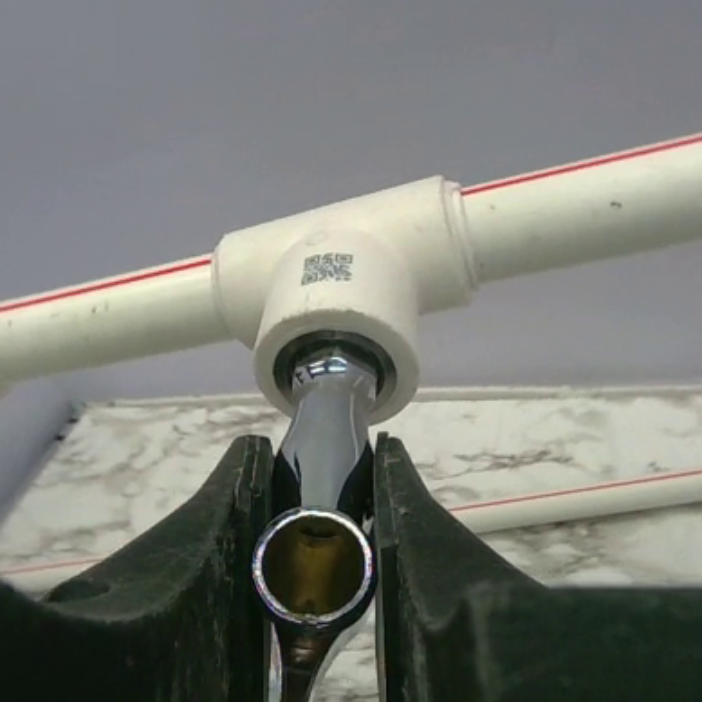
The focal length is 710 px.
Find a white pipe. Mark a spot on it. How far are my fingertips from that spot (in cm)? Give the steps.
Where the fingertips would meet: at (324, 459), depth ~ 14.9 cm
White pipe: at (156, 311), depth ~ 18.2 cm
Forward = object depth - fingertip depth = 18.2 - 14.9 = 3.3 cm
Right of the fingertips ~ -4.5 cm
Down from the fingertips ~ -3.4 cm
Total distance = sqrt(forward**2 + right**2 + down**2) = sqrt(3.3**2 + (-4.5)**2 + (-3.4)**2) = 6.5 cm
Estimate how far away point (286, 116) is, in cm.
55.4
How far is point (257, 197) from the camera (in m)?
0.62
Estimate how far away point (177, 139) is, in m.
0.60
